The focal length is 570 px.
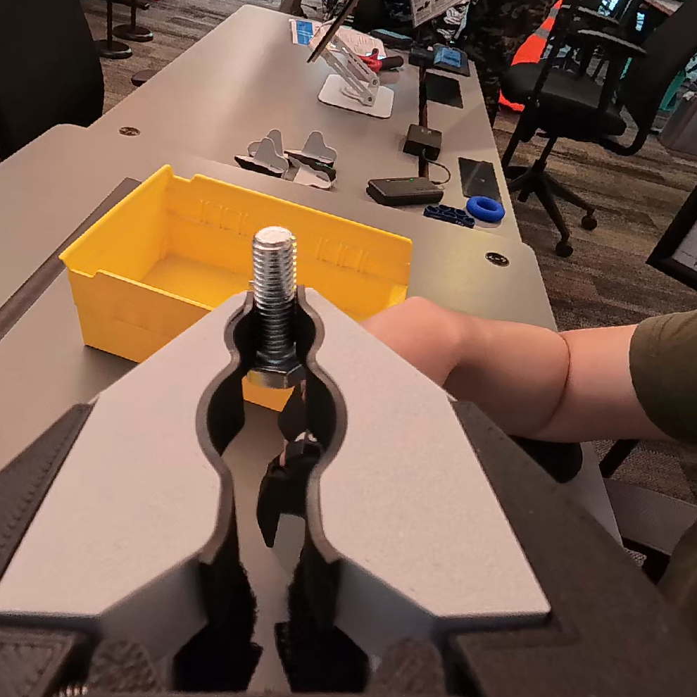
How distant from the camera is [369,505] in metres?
0.08

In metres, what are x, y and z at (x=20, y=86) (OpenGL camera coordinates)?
(-0.565, 0.450, -0.907)

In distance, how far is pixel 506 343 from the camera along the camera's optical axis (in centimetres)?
47.8

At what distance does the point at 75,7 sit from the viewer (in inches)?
43.76

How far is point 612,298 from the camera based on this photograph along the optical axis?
2366 mm

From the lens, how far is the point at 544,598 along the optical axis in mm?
69

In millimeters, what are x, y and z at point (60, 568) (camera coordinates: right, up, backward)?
(-35, -27, -65)

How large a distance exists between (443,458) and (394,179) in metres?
0.97

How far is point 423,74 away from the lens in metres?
1.63

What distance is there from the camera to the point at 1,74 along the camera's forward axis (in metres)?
0.86

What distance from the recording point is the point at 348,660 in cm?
36.7

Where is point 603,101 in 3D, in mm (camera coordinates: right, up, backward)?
(914, 907, -2201)

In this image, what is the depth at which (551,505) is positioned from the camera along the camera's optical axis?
0.265 feet
